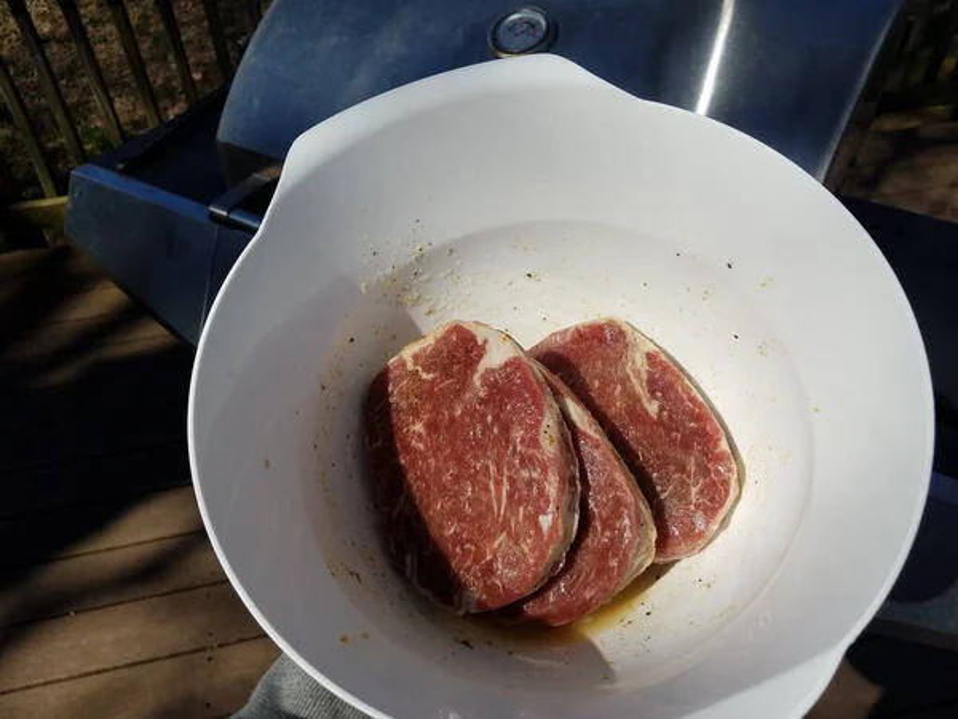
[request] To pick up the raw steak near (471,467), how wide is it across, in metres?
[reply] approximately 0.080 metres
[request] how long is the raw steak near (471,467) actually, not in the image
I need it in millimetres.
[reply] approximately 115 millimetres
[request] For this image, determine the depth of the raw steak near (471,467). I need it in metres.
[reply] approximately 0.535 metres
